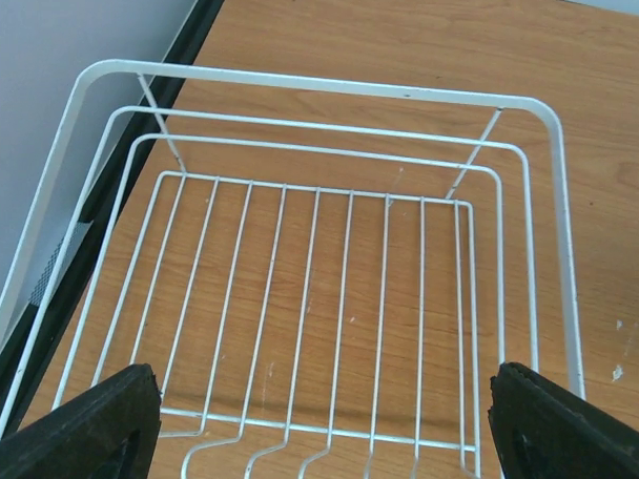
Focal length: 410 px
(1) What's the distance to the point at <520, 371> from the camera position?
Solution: 8.4 cm, roughly.
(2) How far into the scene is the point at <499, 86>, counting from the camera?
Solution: About 40.4 cm.
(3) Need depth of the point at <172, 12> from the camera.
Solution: Roughly 46.2 cm.
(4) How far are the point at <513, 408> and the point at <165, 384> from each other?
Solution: They're about 28.5 cm apart.
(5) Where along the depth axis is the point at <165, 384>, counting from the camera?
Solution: Its depth is about 31.0 cm.
